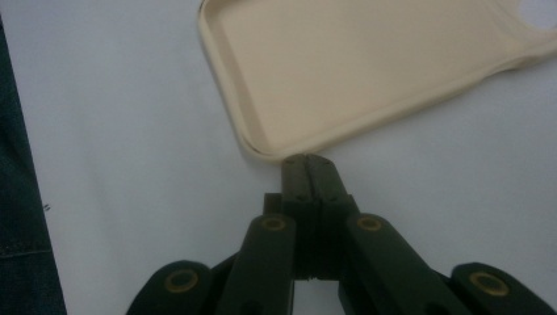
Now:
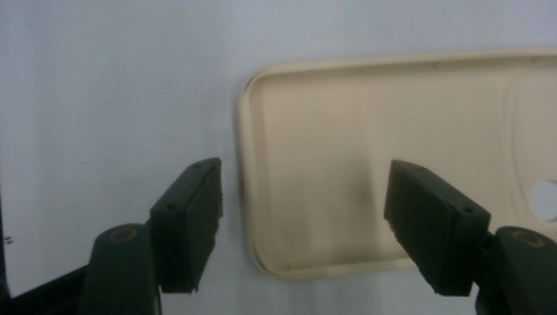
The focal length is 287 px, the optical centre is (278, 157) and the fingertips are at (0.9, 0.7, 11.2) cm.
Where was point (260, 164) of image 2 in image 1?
[235, 80]
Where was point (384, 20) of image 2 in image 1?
out of view
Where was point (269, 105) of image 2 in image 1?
[229, 26]
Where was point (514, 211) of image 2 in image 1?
[507, 33]
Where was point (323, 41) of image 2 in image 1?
out of view
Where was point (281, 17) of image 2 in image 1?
out of view
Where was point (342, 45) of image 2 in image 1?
out of view
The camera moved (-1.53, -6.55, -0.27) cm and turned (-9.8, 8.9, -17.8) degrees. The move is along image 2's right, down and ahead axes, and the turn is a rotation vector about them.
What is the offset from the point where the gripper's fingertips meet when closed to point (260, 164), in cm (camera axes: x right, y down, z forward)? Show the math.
In image 1: (235, 80)
Lens distortion: small
With the camera's turn undone = (235, 80) rotated by (9.8, -8.9, 17.8) degrees = (221, 4)
Parallax in y = 4 - 164 = -160 px
Pixels from centre = 4 - 157 = -153 px
Depth = (focal length * move down - pixels from centre * move ahead) / parallax = (287 * (-6.55) - (-153) * (-0.27)) / (-160) = (-1879.85 - 41.31) / (-160) = -1921.16 / (-160) = 12.0 cm
Right of the camera = (x - centre x) * depth / focal length = (260 - 278) * 12.0 / 287 = -0.8 cm
Down from the camera = (y - centre y) * depth / focal length = (164 - 157) * 12.0 / 287 = 0.3 cm
Offset = (right, down, depth) - fingertips = (-0.8, 0.3, 12.0) - (0.9, 0.7, 11.2) = (-1.7, -0.4, 0.8) cm
Would the fingertips close on that exact spot? maybe
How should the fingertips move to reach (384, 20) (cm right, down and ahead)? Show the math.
In image 1: out of view, so can't triangulate
Depth by eye ≈ 12.1 cm
Right of the camera = (x - centre x) * depth / focal length = (384 - 278) * 12.1 / 287 = 4.5 cm
Down from the camera = (y - centre y) * depth / focal length = (20 - 157) * 12.1 / 287 = -5.8 cm
Offset = (right, down, depth) - fingertips = (4.5, -5.8, 12.1) - (0.9, 0.7, 11.2) = (3.6, -6.5, 0.9) cm
Would the fingertips close on that exact spot? no
